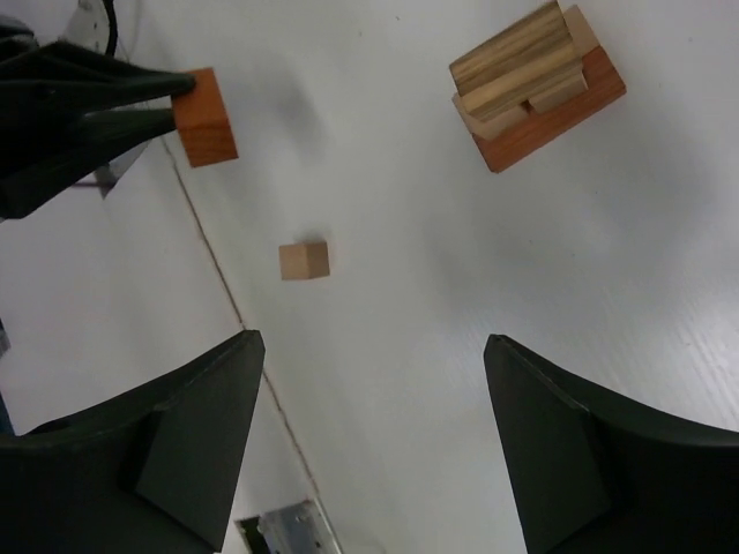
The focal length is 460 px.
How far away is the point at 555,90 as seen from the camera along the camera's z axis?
24.8 centimetres

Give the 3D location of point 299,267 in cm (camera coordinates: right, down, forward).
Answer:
(-6.4, -1.3, 37.4)

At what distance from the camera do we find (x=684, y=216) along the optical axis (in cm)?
26.0

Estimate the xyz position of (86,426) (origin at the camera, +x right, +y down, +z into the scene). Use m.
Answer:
(-0.048, 0.024, 0.075)

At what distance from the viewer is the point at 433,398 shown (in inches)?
14.08

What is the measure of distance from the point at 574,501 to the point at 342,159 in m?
0.331

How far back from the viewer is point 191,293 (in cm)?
48.7

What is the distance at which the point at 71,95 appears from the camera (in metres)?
0.236

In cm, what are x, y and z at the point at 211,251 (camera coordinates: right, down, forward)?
(-17.2, -3.3, 46.9)

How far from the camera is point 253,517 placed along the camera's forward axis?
47.4 centimetres

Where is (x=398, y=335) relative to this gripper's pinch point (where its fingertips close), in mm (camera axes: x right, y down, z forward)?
(20, 21, 218)

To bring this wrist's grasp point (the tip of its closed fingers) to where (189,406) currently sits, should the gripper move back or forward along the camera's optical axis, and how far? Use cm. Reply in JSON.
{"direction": "back", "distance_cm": 5.6}

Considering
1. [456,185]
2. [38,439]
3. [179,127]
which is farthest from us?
[456,185]

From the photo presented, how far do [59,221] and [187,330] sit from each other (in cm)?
29.1

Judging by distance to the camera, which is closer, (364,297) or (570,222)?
(570,222)

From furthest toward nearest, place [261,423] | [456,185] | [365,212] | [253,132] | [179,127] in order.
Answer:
[261,423], [253,132], [365,212], [456,185], [179,127]

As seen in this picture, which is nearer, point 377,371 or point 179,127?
point 179,127

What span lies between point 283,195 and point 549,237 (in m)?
0.233

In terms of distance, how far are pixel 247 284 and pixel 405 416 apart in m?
0.200

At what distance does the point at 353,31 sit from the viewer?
14.00 inches

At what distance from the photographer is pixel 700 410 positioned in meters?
0.267

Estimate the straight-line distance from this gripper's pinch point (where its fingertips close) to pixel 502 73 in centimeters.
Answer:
16.8

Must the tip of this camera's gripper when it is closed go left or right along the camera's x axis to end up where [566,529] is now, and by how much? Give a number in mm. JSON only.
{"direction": "right", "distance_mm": 39}

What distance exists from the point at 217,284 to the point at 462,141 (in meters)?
0.284

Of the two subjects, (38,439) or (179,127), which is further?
(179,127)

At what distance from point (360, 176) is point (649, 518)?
33.2cm

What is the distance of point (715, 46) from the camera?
244 mm
